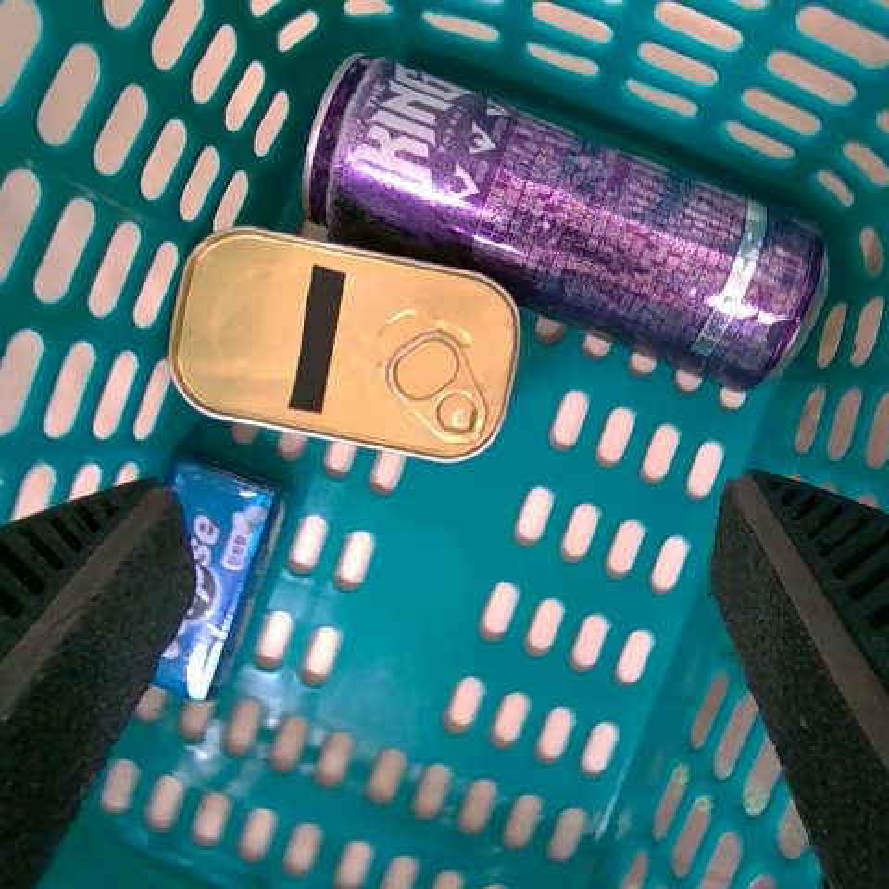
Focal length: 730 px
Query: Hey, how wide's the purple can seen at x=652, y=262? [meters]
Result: 0.051 m
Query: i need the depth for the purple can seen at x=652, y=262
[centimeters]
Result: 20.7 cm
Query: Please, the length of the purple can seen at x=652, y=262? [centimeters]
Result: 15.1 cm
